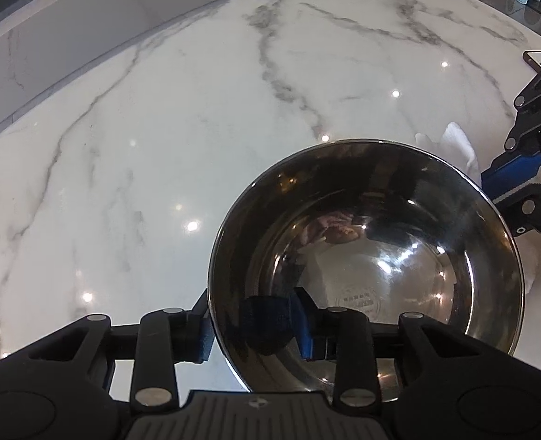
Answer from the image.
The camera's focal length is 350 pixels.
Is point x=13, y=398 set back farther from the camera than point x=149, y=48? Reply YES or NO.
NO.
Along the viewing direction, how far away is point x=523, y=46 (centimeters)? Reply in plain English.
From where the picture was taken, point x=523, y=46 is about 32.5 centimeters away.
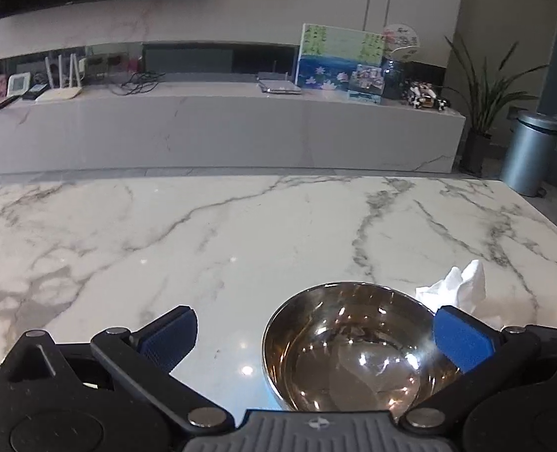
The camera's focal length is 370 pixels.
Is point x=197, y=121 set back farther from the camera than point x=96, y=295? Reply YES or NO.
YES.
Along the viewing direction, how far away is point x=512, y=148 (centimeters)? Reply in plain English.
From where the picture was taken, point x=512, y=148 is about 159.8 centimeters away.
